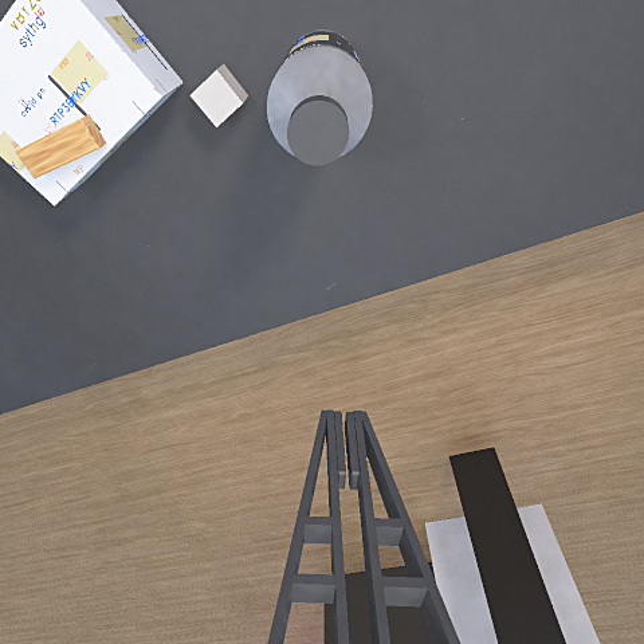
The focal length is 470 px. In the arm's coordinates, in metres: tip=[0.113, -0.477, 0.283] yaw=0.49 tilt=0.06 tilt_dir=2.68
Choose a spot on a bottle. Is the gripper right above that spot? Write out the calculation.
Bottle: pixel (319, 114)
Spot straight below the gripper: (332, 157)
Offset right in the image ≈ -0.008 m
Offset up in the image ≈ 0.035 m
Image right, in the arm's axes = (cos(yaw), sin(yaw)) = (cos(0.49), sin(0.49)) = (0.882, 0.471)
Image up, in the arm's axes = (-sin(yaw), cos(yaw)) = (-0.471, 0.882)
Move = offset right · image right + offset up · image up = -0.008 · (0.882, 0.471) + 0.035 · (-0.471, 0.882) = (-0.024, 0.027) m
Goal = tip + move = (0.113, -0.477) + (-0.024, 0.027) = (0.089, -0.450) m
Distance to move = √((-0.024)² + 0.027²) = 0.036 m
Lined up (within 0.02 m)? 0.036 ≥ 0.02, so no
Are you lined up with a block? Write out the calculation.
Block: pixel (219, 95)
Spot straight below the gripper: (332, 157)
Offset right in the image ≈ -0.087 m
Offset up in the image ≈ 0.015 m
Image right, in the arm's axes = (cos(yaw), sin(yaw)) = (cos(0.49), sin(0.49)) = (0.882, 0.471)
Image up, in the arm's axes = (-sin(yaw), cos(yaw)) = (-0.471, 0.882)
Move = offset right · image right + offset up · image up = -0.087 · (0.882, 0.471) + 0.015 · (-0.471, 0.882) = (-0.084, -0.028) m
Goal = tip + move = (0.113, -0.477) + (-0.084, -0.028) = (0.029, -0.505) m
Distance to move = √((-0.084)² + (-0.028)²) = 0.089 m
Lined up (within 0.02 m)? 0.089 ≥ 0.02, so no
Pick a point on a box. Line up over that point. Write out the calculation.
Box: pixel (62, 83)
Spot straight below the gripper: (332, 157)
Offset right in the image ≈ -0.195 m
Offset up in the image ≈ 0.029 m
Image right, in the arm's axes = (cos(yaw), sin(yaw)) = (cos(0.49), sin(0.49)) = (0.882, 0.471)
Image up, in the arm's axes = (-sin(yaw), cos(yaw)) = (-0.471, 0.882)
Move = offset right · image right + offset up · image up = -0.195 · (0.882, 0.471) + 0.029 · (-0.471, 0.882) = (-0.186, -0.066) m
Goal = tip + move = (0.113, -0.477) + (-0.186, -0.066) = (-0.073, -0.543) m
Distance to move = √((-0.186)² + (-0.066)²) = 0.197 m
Lined up to begin with (within 0.02 m)? 0.197 ≥ 0.02, so no
